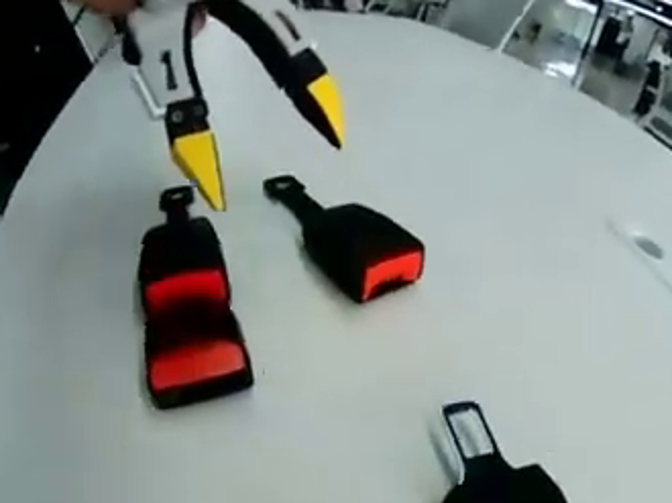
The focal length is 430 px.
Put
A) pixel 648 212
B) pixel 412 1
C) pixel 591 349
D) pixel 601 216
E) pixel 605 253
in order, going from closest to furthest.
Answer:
pixel 591 349 < pixel 605 253 < pixel 601 216 < pixel 648 212 < pixel 412 1

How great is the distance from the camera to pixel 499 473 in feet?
0.505

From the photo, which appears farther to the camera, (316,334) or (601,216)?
(601,216)

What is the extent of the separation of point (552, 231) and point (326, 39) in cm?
85.4

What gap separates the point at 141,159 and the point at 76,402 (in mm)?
280

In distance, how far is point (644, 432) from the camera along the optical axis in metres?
0.197

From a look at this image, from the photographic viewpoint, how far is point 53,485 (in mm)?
149

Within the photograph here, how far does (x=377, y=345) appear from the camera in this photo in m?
0.235

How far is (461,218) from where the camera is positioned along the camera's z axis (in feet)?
1.159

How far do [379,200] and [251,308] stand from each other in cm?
16.1

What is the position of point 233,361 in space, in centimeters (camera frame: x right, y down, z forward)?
(-4.8, 4.9, 19.1)

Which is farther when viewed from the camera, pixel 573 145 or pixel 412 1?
pixel 412 1

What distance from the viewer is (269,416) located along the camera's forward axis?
7.60 inches

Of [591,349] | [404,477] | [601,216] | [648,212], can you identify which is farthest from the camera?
[648,212]

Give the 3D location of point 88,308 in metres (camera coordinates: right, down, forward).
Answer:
(-0.157, 0.027, 0.240)

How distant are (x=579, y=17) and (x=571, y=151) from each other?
5.139 metres

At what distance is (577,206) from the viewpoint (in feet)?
1.373

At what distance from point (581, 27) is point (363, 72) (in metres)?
5.026

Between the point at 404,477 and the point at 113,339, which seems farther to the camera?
the point at 113,339

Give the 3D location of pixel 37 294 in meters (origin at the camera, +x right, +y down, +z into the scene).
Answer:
(-0.206, 0.016, 0.246)

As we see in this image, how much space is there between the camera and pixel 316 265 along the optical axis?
28.4 cm

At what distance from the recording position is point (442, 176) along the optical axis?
1.366ft

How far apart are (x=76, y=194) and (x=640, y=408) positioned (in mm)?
480
